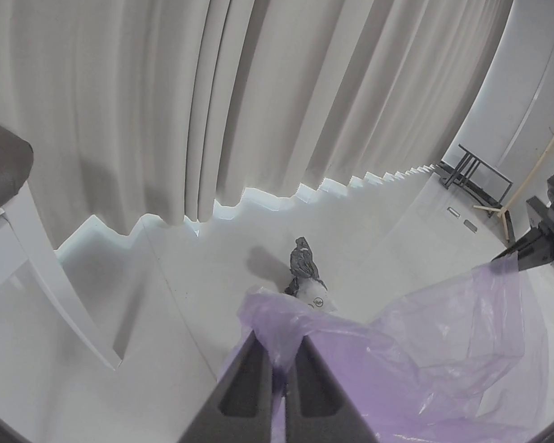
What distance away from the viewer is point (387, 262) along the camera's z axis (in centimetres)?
85.4

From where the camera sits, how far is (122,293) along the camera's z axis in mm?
473

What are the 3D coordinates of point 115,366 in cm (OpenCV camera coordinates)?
(-30.5, 28.4, 34.8)

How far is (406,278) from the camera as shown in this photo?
2.672 feet

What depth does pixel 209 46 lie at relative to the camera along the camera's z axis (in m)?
0.377

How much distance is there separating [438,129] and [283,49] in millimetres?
1829

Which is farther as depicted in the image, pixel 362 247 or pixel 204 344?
pixel 362 247

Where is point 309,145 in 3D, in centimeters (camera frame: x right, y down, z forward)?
(11.8, -26.7, 79.4)

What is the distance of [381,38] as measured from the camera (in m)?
0.624

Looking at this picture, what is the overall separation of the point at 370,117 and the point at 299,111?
0.434 meters

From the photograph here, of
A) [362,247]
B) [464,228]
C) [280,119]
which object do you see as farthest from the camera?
[464,228]

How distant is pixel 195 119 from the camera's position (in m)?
0.479

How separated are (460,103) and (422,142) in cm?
73.2

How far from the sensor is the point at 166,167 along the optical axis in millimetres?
521

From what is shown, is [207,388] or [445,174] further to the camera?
[445,174]

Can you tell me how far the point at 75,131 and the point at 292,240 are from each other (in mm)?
702

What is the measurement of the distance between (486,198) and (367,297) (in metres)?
2.690

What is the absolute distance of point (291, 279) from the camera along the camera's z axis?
66.5 cm

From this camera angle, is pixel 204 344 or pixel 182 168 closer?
pixel 204 344

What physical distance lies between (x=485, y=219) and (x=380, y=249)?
1.705 meters

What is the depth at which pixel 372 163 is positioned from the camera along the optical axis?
133.4cm

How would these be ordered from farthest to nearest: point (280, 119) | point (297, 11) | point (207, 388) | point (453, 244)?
point (453, 244) → point (280, 119) → point (297, 11) → point (207, 388)

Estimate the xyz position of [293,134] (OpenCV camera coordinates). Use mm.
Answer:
(58, -293, 756)
